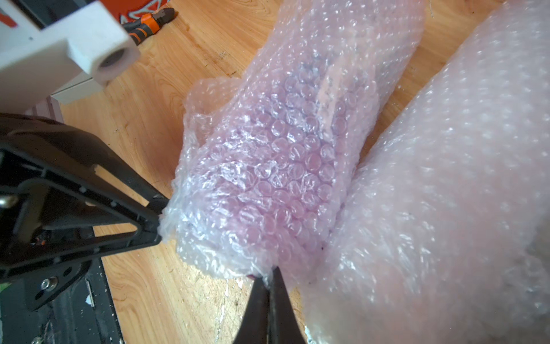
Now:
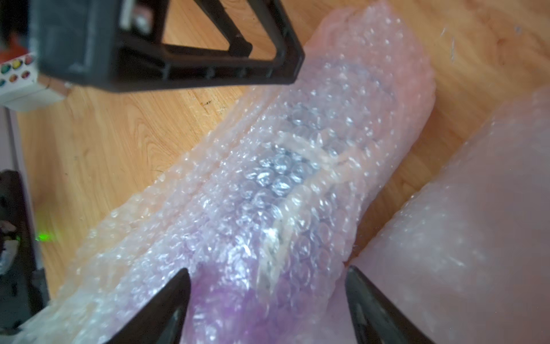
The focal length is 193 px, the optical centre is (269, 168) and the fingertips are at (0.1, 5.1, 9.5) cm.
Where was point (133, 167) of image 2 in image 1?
[171, 130]
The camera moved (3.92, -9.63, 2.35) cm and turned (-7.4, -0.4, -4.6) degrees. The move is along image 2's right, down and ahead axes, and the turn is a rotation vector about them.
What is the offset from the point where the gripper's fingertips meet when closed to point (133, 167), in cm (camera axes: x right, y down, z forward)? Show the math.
Same point in image 1: (171, 130)
Lens distortion: small
Corrected for the turn = (171, 130) rotated by (7.4, 0.4, 4.6) degrees = (174, 95)
Disparity in y = 95 − 167 = -72 px
Pixels from centre = 95 − 168 = -73 px
Depth = (focal length × move down − pixels from centre × move ahead) / disparity = (193 × (-9.63) − (-73) × 2.35) / (-72) = (-1858.59 − (-171.55)) / (-72) = -1687.04 / (-72) = 23.4 cm
Right of the camera = (x − centre x) × depth / focal length = (133 − 269) × 23.4 / 193 = -16.5 cm
Down from the camera = (y − centre y) × depth / focal length = (167 − 168) × 23.4 / 193 = -0.1 cm
Offset = (right, down, depth) − fingertips = (-16.5, -0.1, 23.4) − (0.1, 5.1, 9.5) = (-16.6, -5.2, 13.9) cm
Between the fingers? no
